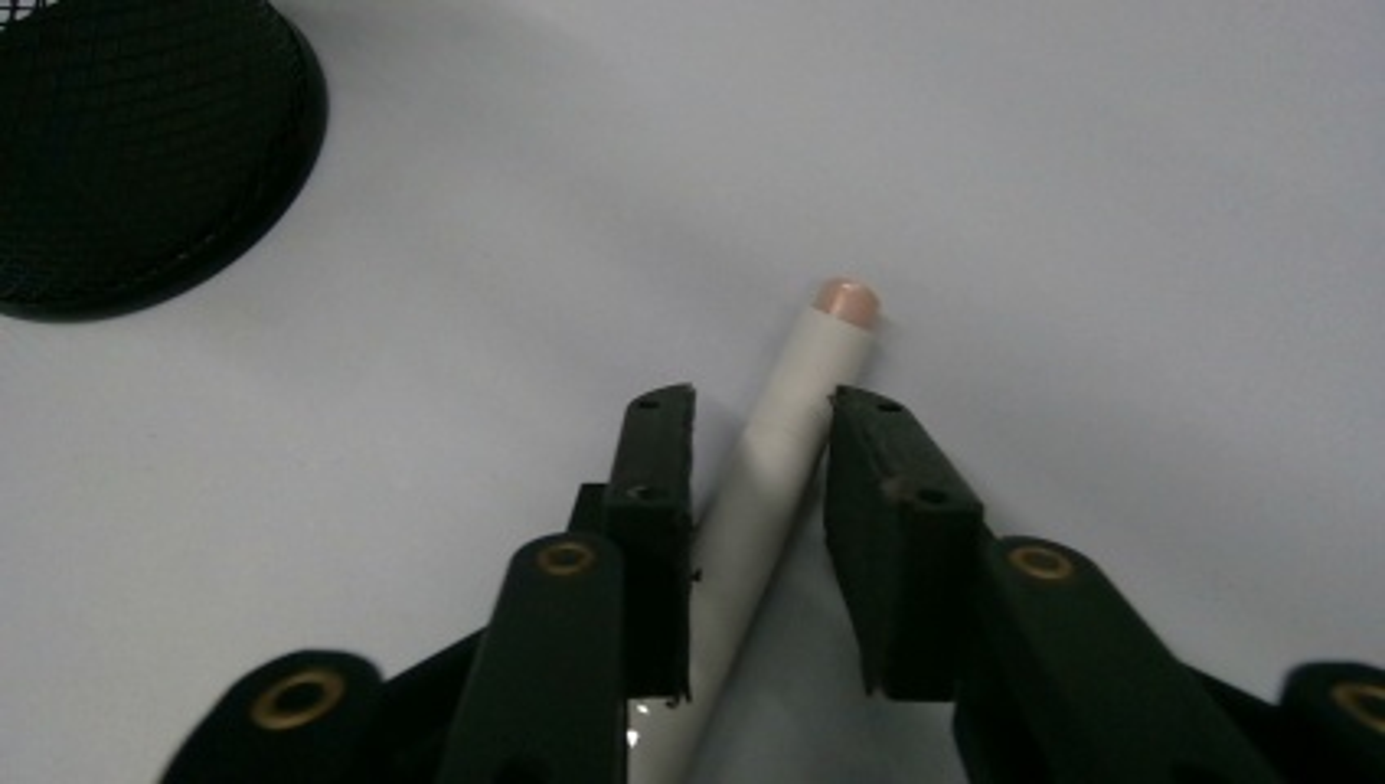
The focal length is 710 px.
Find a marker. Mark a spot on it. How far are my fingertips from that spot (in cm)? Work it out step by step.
Where the fingertips would meet: at (747, 433), depth ≈ 11.2 cm
Marker: at (743, 530), depth ≈ 10.4 cm
Forward = object depth − fingertip depth = 10.4 − 11.2 = -0.8 cm
Right of the fingertips ≈ -0.1 cm
Down from the fingertips ≈ 1.4 cm
Distance = √(forward² + right² + down²) = √((-0.8)² + (-0.1)² + 1.4²) = 1.6 cm
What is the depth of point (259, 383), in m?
0.13
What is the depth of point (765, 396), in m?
0.10
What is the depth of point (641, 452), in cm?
7.8
